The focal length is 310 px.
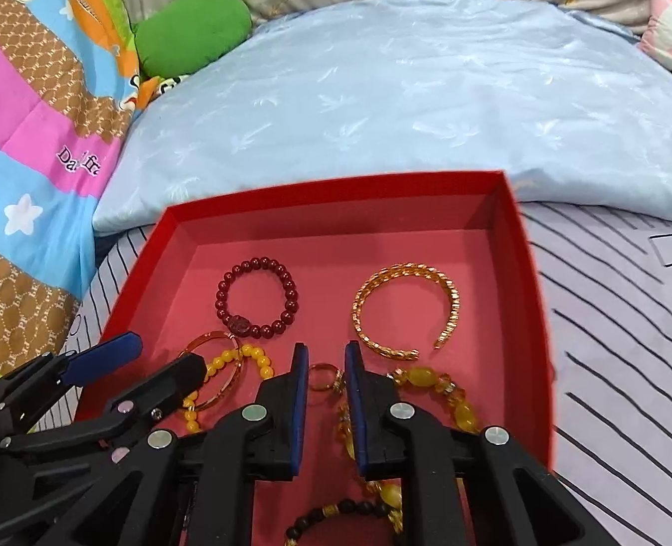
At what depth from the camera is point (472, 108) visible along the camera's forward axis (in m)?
0.212

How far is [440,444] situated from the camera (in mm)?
63

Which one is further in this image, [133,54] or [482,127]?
[133,54]

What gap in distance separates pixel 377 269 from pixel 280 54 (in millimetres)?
478

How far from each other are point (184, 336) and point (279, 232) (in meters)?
0.102

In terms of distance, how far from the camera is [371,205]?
0.600 ft

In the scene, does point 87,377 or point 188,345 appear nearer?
point 87,377

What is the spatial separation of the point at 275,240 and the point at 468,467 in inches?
7.53

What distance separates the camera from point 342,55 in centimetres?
35.8

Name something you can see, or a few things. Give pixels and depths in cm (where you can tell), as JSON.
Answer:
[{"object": "gold cuff", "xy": [360, 299], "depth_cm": 17.6}, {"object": "ring", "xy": [323, 375]}, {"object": "amber bracelet", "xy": [428, 377]}]

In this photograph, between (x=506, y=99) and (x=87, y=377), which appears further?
(x=506, y=99)

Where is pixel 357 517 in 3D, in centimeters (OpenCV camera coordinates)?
(1.1, 11.4, 11.1)

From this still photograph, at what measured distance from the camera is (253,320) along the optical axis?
0.191m

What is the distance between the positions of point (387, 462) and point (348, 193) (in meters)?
0.148

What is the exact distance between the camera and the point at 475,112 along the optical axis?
209mm

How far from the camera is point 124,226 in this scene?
287mm

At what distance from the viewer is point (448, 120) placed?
0.210 meters

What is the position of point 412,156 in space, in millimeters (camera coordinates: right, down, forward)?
(52, -79, 195)
